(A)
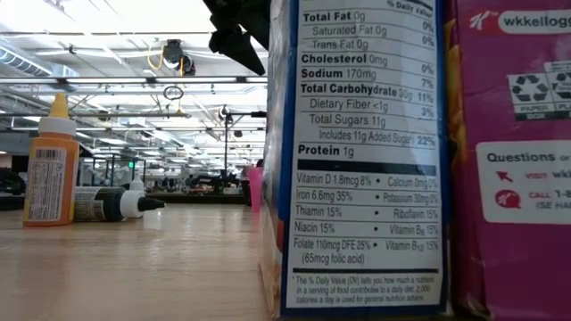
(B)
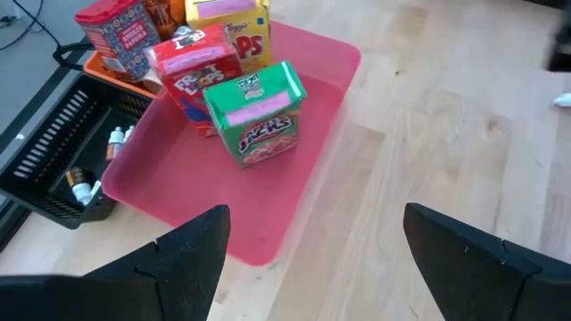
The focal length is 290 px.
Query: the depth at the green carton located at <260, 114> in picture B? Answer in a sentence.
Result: The green carton located at <260, 114> in picture B is at a depth of 237 mm.
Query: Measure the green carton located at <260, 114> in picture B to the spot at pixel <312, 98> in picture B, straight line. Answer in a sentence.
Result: The green carton located at <260, 114> in picture B and the spot at pixel <312, 98> in picture B are 153 mm apart.
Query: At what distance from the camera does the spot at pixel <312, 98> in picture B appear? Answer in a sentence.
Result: The spot at pixel <312, 98> in picture B appears at a camera distance of 373 mm.
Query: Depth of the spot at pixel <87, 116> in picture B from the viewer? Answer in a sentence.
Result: The spot at pixel <87, 116> in picture B sits 354 mm from the camera.
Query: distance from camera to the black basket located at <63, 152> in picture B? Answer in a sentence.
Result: Looking through the camera, the black basket located at <63, 152> in picture B is about 341 mm away.
